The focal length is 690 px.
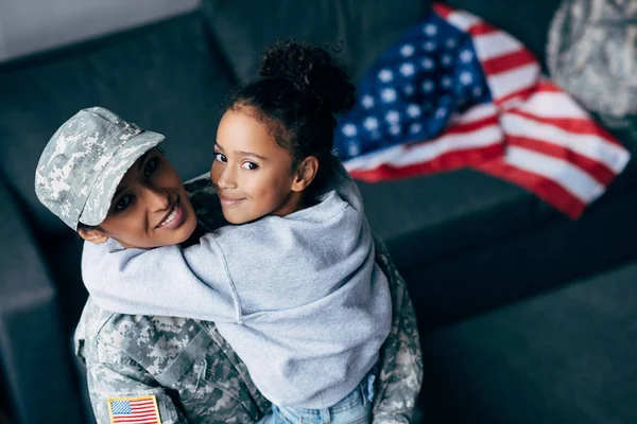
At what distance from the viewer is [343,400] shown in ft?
4.06

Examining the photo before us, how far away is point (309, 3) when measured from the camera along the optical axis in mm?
2400

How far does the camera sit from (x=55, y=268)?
197cm

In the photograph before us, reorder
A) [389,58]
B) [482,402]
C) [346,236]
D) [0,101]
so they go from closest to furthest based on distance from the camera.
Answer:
[346,236]
[482,402]
[0,101]
[389,58]

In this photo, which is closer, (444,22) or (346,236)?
(346,236)

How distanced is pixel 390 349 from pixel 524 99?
4.85 ft

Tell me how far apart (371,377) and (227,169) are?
47 centimetres

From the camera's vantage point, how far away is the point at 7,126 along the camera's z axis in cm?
202

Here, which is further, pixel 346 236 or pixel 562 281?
pixel 562 281

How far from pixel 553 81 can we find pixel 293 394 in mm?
1836

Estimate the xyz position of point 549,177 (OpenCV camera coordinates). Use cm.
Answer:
(74, -11, 221)

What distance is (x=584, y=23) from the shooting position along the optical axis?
99.7 inches

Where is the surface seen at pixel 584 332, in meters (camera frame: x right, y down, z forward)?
(0.68, 0.31, 1.77)

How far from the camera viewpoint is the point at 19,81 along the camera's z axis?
2.08 metres

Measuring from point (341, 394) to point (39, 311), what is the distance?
2.95ft

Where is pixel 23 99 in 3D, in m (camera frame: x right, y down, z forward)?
(-0.87, -0.33, 2.06)

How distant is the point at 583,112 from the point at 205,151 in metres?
1.29

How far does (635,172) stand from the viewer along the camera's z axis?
231cm

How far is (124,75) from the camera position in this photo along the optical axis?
216 cm

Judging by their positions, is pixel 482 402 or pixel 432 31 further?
pixel 432 31

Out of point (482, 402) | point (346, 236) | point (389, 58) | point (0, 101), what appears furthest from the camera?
point (389, 58)

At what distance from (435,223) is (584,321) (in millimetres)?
515

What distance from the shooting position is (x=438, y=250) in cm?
215
